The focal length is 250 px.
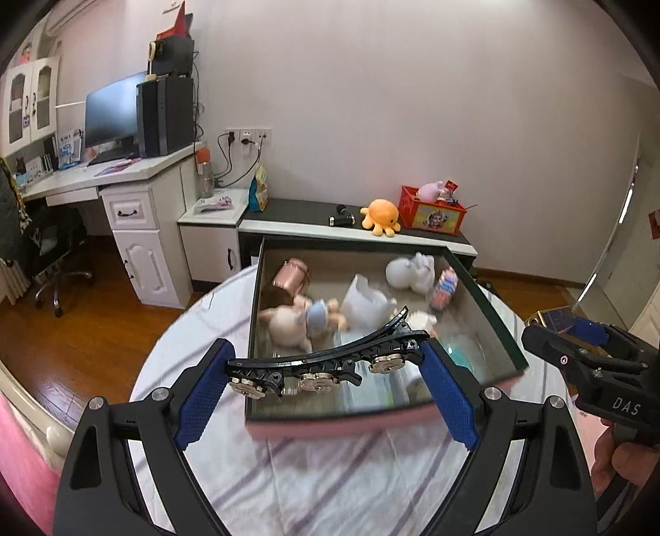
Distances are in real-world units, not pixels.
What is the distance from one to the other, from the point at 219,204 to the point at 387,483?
120.4cm

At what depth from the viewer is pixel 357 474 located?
16.2 centimetres

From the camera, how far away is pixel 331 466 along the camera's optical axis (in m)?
0.167

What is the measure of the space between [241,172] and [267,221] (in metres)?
0.380

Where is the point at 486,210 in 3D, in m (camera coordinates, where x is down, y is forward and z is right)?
(-0.402, 1.384, 1.066)

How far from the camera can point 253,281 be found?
0.342 m

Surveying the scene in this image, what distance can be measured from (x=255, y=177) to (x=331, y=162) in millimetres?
409

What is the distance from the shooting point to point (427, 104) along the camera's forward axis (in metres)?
1.033

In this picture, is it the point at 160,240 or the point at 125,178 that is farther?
the point at 160,240

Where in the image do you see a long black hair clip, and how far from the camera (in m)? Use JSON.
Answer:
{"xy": [330, 356], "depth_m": 0.104}

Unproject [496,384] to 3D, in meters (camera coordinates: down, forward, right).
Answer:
(0.109, 0.184, 0.165)

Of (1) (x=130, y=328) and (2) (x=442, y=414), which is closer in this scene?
(2) (x=442, y=414)

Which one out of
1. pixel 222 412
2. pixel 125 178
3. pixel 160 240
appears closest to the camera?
pixel 222 412

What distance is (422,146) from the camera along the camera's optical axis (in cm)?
117.8

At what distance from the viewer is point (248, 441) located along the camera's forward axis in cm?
17.6

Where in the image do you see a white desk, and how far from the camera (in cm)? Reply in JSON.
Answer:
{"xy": [123, 177], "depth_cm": 70.2}

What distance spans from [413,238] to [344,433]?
3.606 feet

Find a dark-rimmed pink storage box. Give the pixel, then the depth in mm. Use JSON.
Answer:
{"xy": [363, 426], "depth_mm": 176}

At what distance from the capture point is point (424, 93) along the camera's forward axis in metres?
0.996

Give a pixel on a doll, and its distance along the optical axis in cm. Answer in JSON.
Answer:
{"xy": [300, 319], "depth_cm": 23.6}

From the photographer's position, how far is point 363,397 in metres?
0.186
